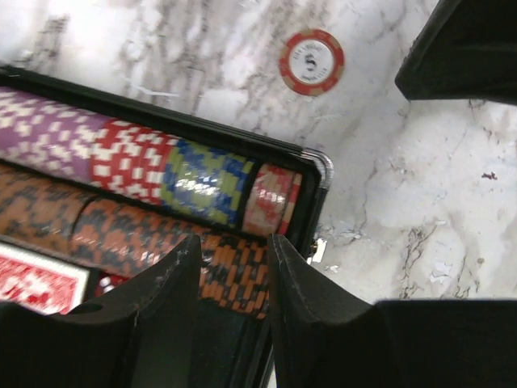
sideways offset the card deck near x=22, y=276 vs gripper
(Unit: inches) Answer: left by 5.1
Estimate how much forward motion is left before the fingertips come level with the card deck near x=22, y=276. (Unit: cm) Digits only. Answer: 1.7
